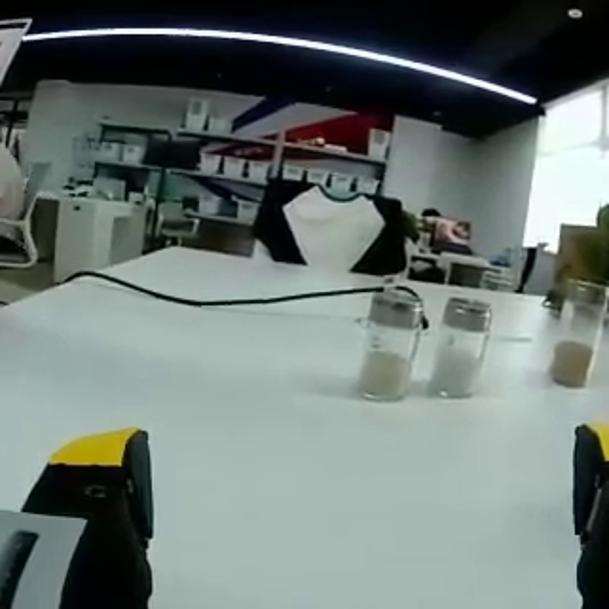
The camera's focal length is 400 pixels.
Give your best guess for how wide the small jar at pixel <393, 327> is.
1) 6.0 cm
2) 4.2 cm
2)

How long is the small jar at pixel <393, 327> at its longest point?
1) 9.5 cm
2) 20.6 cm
1)

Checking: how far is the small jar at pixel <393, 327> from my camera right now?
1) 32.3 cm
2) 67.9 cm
1)

